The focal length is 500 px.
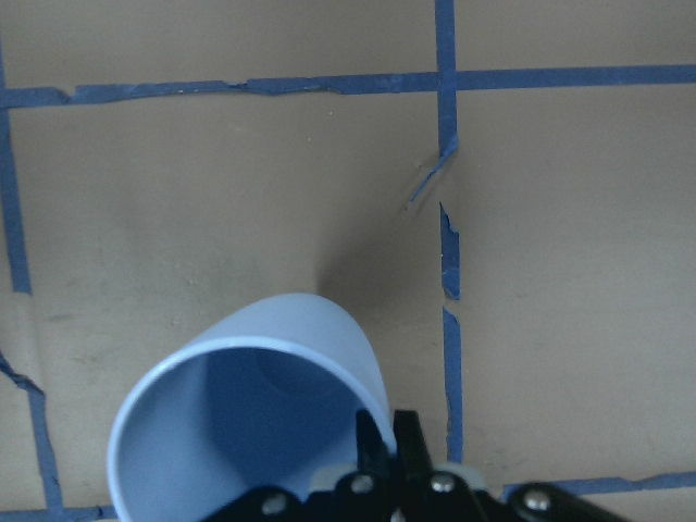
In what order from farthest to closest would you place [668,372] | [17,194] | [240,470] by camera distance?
[668,372], [17,194], [240,470]

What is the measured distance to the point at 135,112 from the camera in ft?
0.86

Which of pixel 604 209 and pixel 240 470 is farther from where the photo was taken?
pixel 604 209

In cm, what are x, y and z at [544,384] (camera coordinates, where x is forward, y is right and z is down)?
(28.9, 10.9, 7.3)

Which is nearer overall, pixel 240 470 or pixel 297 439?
pixel 240 470

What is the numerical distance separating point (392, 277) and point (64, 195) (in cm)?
18.1

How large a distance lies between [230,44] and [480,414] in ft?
0.81

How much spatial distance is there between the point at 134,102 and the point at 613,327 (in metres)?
0.29

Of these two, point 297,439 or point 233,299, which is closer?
point 297,439

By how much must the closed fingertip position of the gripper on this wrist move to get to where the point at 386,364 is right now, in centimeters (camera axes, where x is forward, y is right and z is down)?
(12.5, 0.7, 0.1)

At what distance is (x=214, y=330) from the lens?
0.521 feet

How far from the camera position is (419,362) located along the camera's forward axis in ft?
0.94

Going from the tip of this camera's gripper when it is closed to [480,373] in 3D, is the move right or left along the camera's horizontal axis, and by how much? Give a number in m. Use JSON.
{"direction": "right", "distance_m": 0.061}

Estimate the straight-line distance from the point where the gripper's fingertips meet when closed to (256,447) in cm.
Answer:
6.2

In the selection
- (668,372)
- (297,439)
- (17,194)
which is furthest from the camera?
(668,372)

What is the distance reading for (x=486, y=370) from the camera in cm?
28.7

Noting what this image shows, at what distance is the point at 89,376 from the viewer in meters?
0.28

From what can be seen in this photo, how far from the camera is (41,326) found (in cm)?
27.6

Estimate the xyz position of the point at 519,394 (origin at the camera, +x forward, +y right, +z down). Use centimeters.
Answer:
(28.9, 9.5, 7.9)

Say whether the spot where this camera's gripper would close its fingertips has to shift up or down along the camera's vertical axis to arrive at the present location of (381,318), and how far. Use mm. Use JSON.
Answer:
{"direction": "up", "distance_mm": 26}

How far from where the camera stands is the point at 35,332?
276 mm

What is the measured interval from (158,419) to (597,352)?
23.9 cm

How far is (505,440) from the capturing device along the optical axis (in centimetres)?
29.3

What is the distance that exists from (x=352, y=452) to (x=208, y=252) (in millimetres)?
139

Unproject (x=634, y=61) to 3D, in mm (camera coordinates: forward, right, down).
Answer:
(267, 149, -105)

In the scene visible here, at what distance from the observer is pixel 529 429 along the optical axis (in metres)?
0.29

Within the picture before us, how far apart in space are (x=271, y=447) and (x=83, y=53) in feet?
0.71
